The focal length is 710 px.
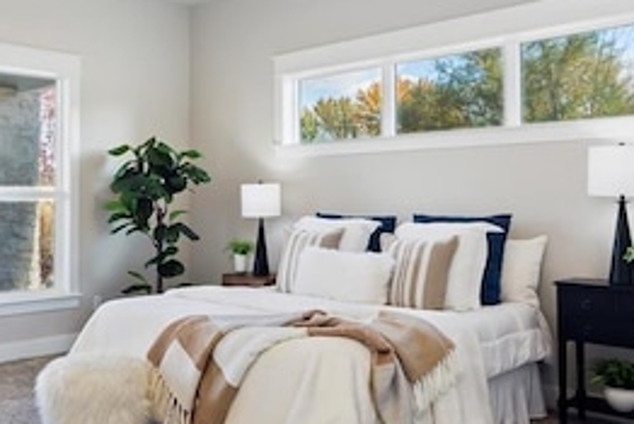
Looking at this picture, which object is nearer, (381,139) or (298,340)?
(298,340)

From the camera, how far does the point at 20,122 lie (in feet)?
17.3

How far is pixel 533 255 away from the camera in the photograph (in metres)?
4.29

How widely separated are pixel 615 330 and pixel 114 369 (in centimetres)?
245

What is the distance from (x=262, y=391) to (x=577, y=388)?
6.69 ft

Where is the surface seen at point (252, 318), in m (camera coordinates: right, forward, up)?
(-0.31, 3.19, -0.48)

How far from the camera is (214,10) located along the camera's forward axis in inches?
246

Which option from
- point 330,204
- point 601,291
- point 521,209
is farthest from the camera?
point 330,204

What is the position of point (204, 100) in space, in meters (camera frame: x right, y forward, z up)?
(-1.05, 6.31, 1.02)

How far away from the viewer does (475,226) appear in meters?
4.25

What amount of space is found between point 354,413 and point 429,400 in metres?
0.47

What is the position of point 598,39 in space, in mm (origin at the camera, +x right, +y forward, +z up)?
(1580, 4351, 997)

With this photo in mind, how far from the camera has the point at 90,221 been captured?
561 centimetres

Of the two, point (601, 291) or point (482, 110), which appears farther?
point (482, 110)

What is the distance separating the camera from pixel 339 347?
2724 mm

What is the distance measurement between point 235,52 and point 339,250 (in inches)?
94.8

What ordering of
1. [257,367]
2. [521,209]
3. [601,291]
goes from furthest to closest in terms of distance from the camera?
[521,209] → [601,291] → [257,367]

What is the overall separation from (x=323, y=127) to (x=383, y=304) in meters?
2.01

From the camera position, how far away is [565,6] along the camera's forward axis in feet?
14.2

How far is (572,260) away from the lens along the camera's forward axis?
4.32m

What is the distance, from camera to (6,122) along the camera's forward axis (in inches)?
203

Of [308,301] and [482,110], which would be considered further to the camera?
[482,110]

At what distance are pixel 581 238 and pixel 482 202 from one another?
63 centimetres
